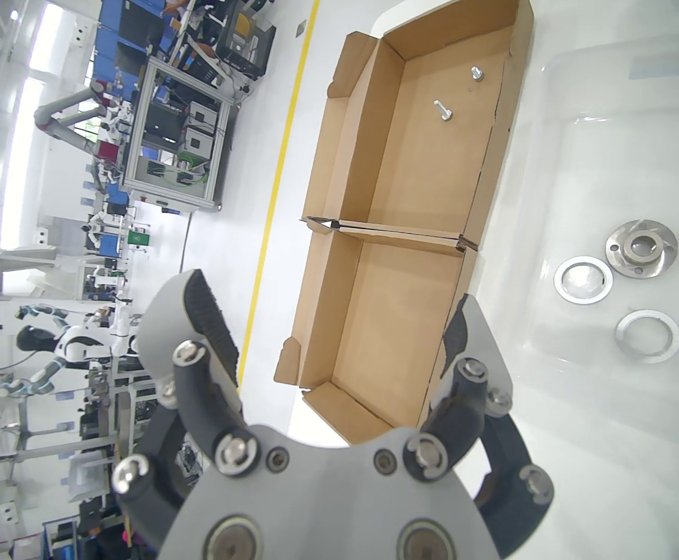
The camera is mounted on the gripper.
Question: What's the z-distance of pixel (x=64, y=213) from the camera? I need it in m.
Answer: Maybe 4.39 m.

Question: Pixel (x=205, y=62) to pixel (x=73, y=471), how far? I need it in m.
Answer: Approximately 4.75 m.

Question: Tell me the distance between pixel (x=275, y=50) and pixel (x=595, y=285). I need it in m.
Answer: That's roughly 3.08 m.

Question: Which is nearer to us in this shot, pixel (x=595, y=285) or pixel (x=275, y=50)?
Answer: I'd say pixel (x=595, y=285).

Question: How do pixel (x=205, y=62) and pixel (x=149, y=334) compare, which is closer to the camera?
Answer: Pixel (x=149, y=334), by the look of it.

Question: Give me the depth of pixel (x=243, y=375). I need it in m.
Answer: The depth is 2.19 m.

